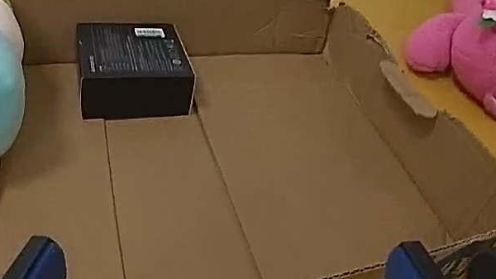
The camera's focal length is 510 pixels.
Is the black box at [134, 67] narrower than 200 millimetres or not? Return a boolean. true
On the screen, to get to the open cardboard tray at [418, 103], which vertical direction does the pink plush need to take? down
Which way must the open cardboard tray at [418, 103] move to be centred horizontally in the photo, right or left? left
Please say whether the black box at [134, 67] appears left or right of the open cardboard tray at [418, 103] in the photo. left
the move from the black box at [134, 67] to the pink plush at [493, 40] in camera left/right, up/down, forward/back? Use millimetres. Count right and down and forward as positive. (375, -39, 74)
